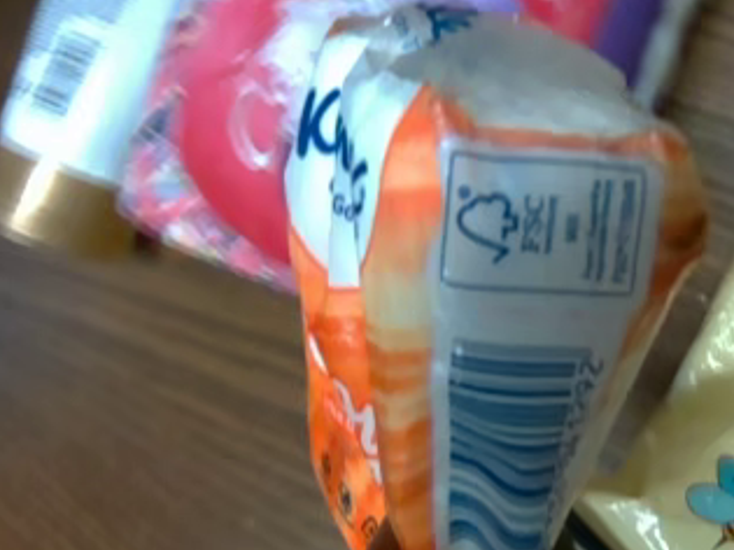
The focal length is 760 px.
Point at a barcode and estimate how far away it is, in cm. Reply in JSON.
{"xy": [75, 47], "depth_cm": 22.9}
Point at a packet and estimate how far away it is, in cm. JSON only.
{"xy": [495, 187], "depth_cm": 6.1}
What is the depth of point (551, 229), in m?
0.062
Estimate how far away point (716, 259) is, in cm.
19.1
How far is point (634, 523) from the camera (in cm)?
16.0
